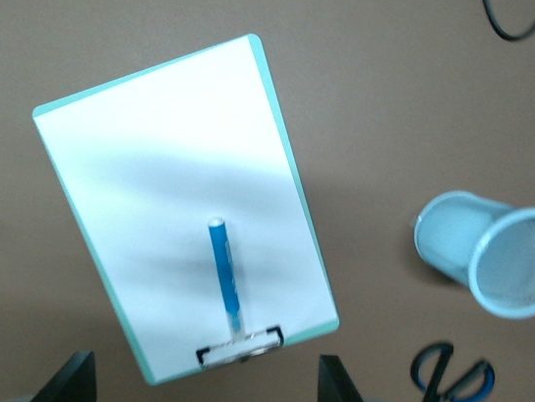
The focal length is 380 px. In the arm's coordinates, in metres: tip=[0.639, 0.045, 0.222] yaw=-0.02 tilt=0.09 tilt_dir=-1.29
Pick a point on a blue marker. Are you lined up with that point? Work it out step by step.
Blue marker: pixel (216, 224)
Where the gripper would land: (216, 242)
Error right in the picture ≈ 0.001 m
Error up in the picture ≈ 0.018 m
Picture right, in the arm's axes = (cos(yaw), sin(yaw)) = (cos(-0.02), sin(-0.02)) = (1.000, -0.020)
Picture up, in the arm's axes = (-sin(yaw), cos(yaw)) = (0.020, 1.000)
Move = error right × picture right + error up × picture up = 0.001 × (1.000, -0.020) + 0.018 × (0.020, 1.000) = (0.001, 0.018) m
New position = tip + move = (0.639, 0.045) + (0.001, 0.018) = (0.640, 0.063) m
Length of the move = √(0.001² + 0.018²) = 0.018 m
Lined up (within 0.02 m)? 0.018 < 0.02, so yes
